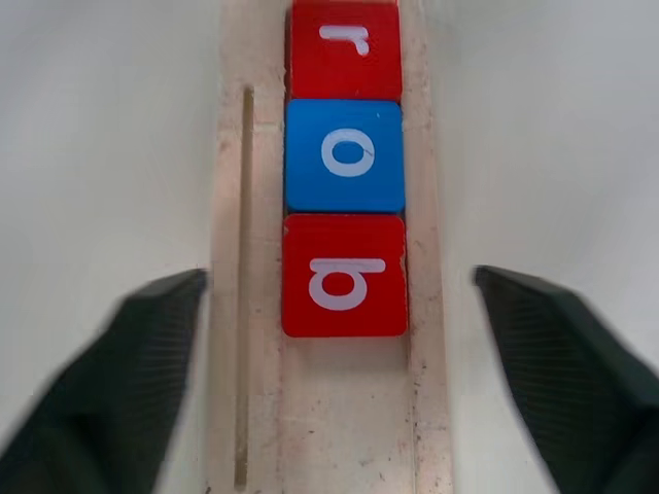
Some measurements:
Is the point at (192, 286) less than 6 inches out from the lens? Write 1 for yes and 0 for no.
Answer: 1
How far are the point at (192, 286) and the point at (431, 474) from each other?
Answer: 2.9 inches or so.
how far between the point at (231, 177) and the point at (390, 32)
Answer: Estimated: 2.3 inches.
If you stretched a string from the point at (426, 126) straight to the point at (517, 373), how long would it be?
Answer: Roughly 2.6 inches in a straight line.
